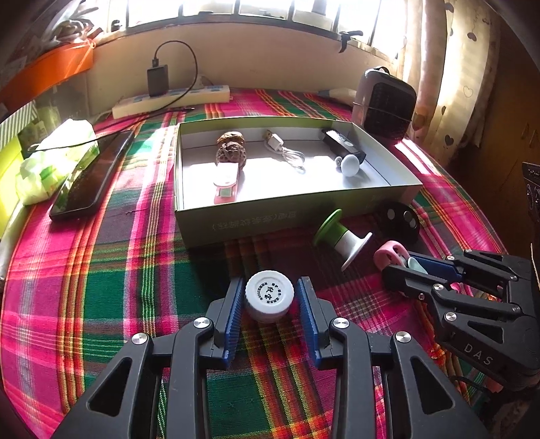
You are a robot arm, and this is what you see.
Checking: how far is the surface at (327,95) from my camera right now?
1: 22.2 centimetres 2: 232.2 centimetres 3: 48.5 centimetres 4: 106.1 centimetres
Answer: 3
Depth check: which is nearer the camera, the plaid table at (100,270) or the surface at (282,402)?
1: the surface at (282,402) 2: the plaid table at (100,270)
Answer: 1
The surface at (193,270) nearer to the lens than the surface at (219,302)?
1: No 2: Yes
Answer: 1
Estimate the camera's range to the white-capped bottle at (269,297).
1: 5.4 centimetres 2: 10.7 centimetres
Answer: 2
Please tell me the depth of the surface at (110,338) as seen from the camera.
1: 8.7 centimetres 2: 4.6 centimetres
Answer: 1
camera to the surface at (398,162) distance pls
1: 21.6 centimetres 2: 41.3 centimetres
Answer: 1
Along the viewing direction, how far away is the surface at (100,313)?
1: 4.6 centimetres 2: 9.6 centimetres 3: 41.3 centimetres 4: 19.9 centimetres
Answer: 2
